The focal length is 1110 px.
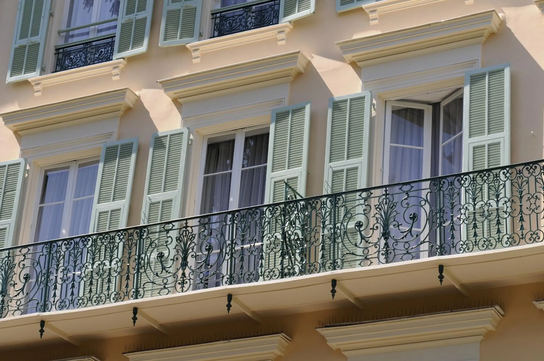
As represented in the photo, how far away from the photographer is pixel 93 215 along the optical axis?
14.2 m

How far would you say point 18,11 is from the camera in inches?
642

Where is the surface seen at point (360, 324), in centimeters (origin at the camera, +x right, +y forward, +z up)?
(95, 1185, -155)

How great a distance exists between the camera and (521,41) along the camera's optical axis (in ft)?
41.4

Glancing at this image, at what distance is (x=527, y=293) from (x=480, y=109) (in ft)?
7.33

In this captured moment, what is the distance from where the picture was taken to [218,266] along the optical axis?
12.5m

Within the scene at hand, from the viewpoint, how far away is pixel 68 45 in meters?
15.8

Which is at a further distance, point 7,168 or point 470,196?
point 7,168

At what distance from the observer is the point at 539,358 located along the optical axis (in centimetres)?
1102

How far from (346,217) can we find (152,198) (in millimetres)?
2773

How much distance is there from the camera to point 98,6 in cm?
1616

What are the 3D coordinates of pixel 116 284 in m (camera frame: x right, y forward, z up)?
(-1.87, 13.30, -1.26)

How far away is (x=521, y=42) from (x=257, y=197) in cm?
369

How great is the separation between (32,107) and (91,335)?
11.9 feet

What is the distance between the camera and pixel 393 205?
470 inches

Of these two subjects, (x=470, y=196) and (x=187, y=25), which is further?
(x=187, y=25)

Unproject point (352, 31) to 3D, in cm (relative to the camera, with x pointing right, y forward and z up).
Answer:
(101, 1377, 185)

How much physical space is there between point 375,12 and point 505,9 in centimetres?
163

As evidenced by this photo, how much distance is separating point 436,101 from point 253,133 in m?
2.43

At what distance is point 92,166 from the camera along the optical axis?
15109 millimetres
